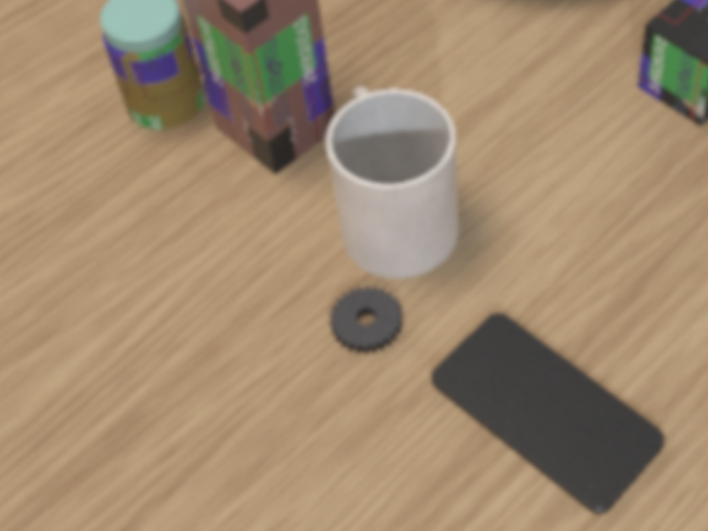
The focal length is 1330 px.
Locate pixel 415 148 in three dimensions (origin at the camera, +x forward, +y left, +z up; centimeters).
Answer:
(98.7, -4.6, 8.7)

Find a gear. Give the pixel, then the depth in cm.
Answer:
(373, 331), 94.6 cm

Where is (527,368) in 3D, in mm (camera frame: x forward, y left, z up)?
(920, -121, -71)

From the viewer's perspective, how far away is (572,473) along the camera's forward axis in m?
0.873

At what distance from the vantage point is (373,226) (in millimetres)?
933

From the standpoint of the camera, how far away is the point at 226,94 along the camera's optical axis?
3.321ft

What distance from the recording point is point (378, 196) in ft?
2.960

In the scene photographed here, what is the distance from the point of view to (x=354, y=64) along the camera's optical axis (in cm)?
110.5

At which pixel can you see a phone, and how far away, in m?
[549,412], 0.900 m

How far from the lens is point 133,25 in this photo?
1.002 meters

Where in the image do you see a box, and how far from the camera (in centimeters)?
(258, 42), 93.1 centimeters

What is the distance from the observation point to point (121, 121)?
1.091 meters

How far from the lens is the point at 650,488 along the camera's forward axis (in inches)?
34.27
